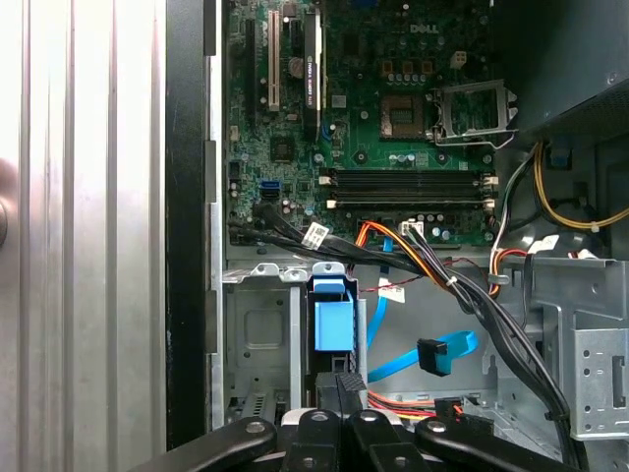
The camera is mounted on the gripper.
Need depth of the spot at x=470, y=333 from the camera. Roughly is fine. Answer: Roughly 19 cm.
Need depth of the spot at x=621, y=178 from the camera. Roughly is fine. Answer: Roughly 35 cm.
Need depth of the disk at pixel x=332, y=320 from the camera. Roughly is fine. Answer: Roughly 21 cm.
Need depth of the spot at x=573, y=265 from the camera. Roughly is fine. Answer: Roughly 25 cm.
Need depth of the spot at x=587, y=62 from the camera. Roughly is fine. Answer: Roughly 25 cm.
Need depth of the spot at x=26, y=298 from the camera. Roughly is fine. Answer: Roughly 36 cm.
